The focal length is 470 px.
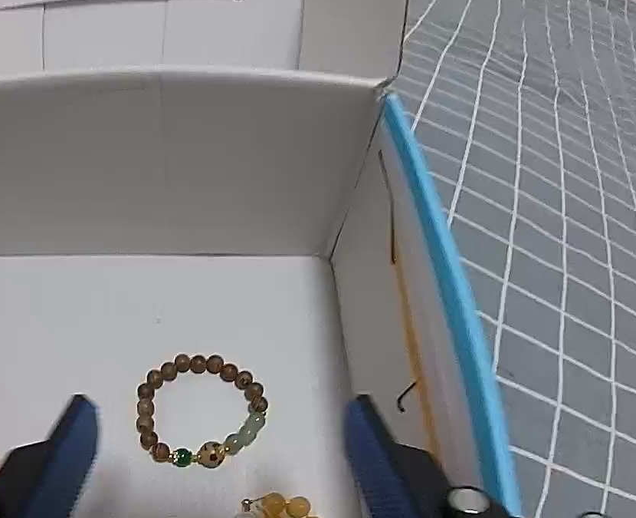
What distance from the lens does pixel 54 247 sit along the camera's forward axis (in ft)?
0.778

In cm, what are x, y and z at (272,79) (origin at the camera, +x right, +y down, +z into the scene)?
(-1.6, -7.2, 18.1)

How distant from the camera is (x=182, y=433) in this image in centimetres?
20.4

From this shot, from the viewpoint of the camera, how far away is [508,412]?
24.7 centimetres

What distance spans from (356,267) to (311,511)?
0.118 meters

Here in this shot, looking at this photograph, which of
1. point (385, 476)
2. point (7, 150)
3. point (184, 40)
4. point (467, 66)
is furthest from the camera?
point (467, 66)

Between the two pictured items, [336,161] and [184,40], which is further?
[184,40]

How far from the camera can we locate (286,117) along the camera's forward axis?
197 mm

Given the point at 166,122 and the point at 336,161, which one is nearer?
the point at 166,122

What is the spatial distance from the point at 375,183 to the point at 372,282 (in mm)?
43

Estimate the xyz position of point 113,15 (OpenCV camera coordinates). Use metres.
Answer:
(-0.167, -0.216, 0.344)

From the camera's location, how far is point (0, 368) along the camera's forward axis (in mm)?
198

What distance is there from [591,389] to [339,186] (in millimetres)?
212

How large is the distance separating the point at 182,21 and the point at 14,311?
281 mm

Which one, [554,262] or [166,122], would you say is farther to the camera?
[554,262]

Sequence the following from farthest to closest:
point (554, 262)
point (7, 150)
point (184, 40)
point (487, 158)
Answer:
point (487, 158)
point (184, 40)
point (554, 262)
point (7, 150)

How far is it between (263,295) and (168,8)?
273 mm

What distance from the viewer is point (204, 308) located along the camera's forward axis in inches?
9.67

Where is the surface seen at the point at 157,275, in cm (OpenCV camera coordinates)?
(-8.8, 0.9, 25.1)

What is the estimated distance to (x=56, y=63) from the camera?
1.121 ft

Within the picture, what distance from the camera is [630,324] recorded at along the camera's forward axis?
0.313 metres

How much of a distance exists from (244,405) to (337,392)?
0.048m

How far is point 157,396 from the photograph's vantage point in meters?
0.212
